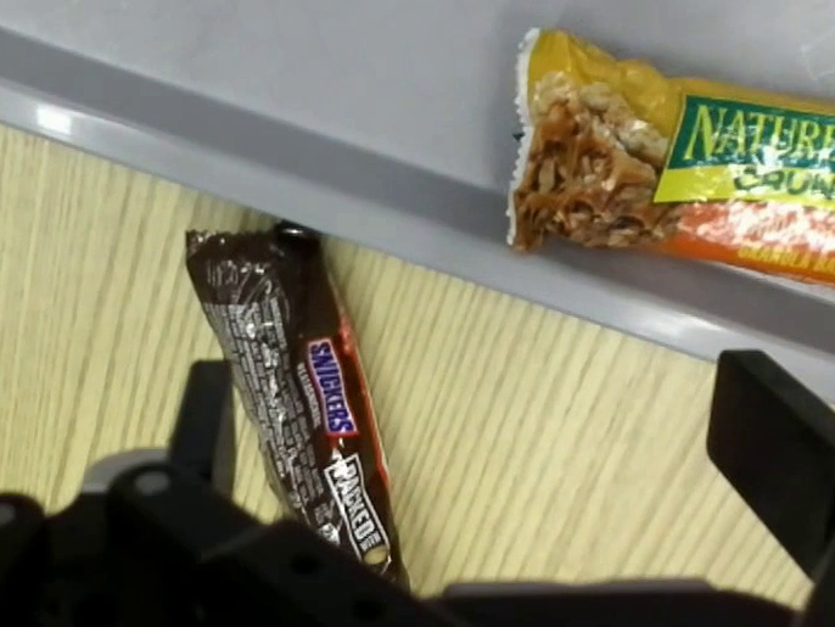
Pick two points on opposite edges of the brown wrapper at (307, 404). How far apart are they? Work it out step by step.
Physical size ~ 3.3 cm
Edges: (256, 424), (364, 383)
Size in the image = sqrt((364 - 256)**2 + (424 - 383)**2) = 116 px
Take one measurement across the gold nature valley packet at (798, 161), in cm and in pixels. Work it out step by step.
Physical size ~ 3.8 cm
Edges: (778, 274), (809, 100)
Size in the image = sqrt((809 - 778)**2 + (274 - 100)**2) = 177 px
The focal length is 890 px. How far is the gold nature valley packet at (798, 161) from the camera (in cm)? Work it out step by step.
Distance from the camera = focal length * physical size / size in the image = 890 * 3.8 / 177 = 19.1 cm
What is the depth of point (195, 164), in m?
0.23
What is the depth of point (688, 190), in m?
0.20
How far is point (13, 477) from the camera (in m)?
0.29
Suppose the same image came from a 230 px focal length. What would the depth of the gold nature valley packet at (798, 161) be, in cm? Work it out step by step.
Distance from the camera = focal length * physical size / size in the image = 230 * 3.8 / 177 = 4.9 cm
